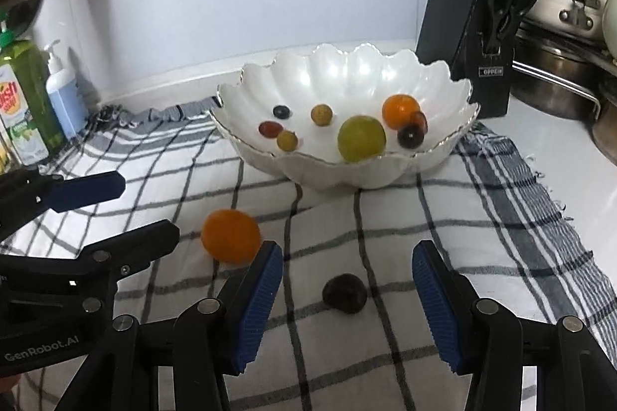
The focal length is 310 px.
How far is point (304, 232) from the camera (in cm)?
24.8
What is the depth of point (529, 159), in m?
0.317
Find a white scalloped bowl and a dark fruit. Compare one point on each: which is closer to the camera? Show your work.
White scalloped bowl: at (303, 75), depth ≈ 42.0 cm
Dark fruit: at (344, 293), depth ≈ 18.3 cm
Depths: 18.3 < 42.0
Closer: dark fruit
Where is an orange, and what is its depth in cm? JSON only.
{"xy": [231, 236], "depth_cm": 20.6}
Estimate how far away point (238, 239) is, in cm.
20.7
